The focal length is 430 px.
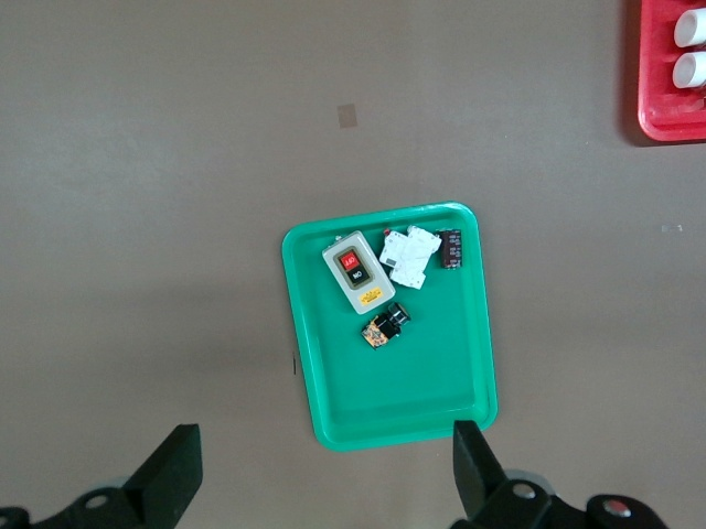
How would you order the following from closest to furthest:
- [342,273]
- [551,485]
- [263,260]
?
[342,273] < [263,260] < [551,485]

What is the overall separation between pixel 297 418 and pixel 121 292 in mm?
310

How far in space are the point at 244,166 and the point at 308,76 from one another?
14.4 centimetres

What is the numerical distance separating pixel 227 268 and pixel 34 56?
0.367m

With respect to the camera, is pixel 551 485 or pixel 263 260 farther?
pixel 551 485

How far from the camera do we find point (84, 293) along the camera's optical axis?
1.978ft

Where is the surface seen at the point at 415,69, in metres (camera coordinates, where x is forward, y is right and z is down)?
(0.549, 0.076, -0.257)

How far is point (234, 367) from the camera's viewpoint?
61.8 cm

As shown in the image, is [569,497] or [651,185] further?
[569,497]

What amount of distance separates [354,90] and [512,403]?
0.493m

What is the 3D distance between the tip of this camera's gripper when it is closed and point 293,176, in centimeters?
45.5

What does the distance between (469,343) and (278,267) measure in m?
0.291

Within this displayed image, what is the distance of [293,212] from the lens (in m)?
0.580

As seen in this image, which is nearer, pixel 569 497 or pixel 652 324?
pixel 652 324

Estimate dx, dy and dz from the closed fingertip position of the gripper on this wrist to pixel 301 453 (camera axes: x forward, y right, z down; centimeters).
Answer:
(47.7, -7.2, 21.5)

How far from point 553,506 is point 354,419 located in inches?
22.03

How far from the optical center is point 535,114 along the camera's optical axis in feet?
1.824

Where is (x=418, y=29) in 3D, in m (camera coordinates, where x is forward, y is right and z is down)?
(0.541, 0.079, -0.306)

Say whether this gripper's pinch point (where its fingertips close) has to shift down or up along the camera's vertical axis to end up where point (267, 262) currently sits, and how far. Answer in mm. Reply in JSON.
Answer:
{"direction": "up", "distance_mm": 71}

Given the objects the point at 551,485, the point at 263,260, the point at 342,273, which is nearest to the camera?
the point at 342,273

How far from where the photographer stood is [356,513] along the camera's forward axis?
25.89 inches

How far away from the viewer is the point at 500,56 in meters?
0.545

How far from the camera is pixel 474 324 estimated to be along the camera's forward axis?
601 mm

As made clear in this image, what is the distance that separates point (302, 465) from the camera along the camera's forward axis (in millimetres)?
645

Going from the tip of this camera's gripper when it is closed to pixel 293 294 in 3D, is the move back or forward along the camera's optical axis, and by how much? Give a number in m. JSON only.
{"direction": "forward", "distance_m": 0.414}

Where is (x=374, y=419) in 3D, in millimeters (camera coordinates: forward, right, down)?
(631, 26, 222)

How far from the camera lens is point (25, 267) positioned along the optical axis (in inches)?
23.54
